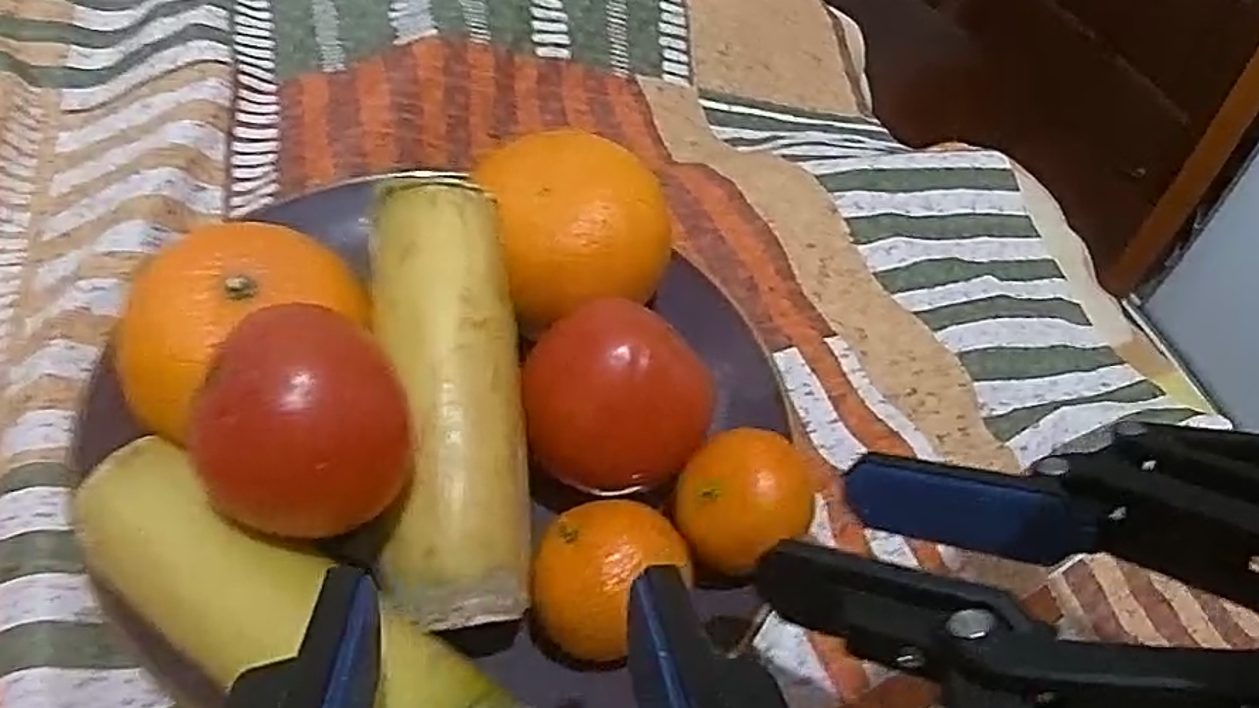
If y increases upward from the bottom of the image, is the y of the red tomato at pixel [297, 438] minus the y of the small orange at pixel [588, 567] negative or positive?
positive
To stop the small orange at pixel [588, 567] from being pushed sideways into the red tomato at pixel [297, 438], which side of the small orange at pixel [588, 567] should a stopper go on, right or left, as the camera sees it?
left
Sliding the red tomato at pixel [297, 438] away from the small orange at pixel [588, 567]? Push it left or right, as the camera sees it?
left
